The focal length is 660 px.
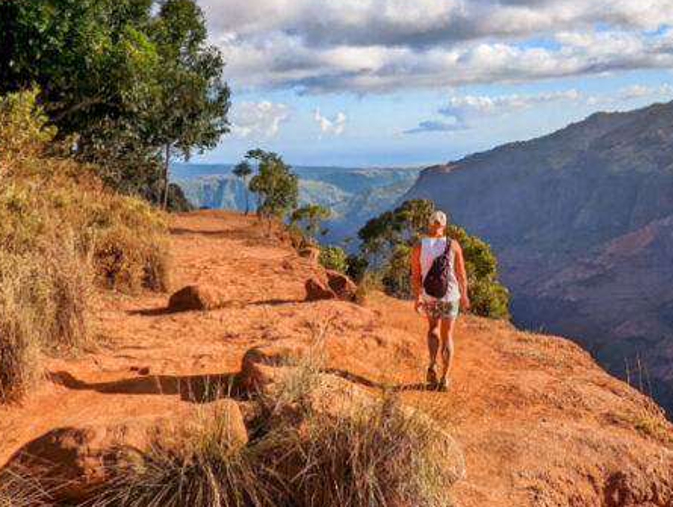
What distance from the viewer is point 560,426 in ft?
22.8

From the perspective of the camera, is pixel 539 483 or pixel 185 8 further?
pixel 185 8

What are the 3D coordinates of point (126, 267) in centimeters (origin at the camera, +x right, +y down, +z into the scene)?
(-339, 12, 1200)

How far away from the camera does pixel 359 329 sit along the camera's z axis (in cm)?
978

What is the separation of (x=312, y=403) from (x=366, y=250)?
2037 centimetres

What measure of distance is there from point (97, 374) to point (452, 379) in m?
4.12

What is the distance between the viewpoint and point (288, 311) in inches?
431

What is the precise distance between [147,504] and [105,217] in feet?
29.4

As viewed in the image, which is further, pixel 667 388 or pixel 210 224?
pixel 667 388

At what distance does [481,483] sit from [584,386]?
12.6ft

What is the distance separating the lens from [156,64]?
64.2 feet

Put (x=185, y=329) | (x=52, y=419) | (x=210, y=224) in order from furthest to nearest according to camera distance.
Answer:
(x=210, y=224)
(x=185, y=329)
(x=52, y=419)

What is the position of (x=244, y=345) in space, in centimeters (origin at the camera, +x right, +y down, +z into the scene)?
(-110, 112, 916)

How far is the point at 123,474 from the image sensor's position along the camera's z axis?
483cm

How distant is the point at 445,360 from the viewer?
7945 mm

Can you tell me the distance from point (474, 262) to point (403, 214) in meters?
3.99

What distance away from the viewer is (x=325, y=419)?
5022mm

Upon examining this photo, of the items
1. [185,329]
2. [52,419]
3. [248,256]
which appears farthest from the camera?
[248,256]

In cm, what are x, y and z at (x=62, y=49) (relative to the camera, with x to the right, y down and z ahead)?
(-604, -471, 1562)

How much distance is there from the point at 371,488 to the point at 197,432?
1.27 meters

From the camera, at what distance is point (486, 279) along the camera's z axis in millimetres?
25210

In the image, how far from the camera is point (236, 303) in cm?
1146

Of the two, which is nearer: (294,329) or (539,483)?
(539,483)
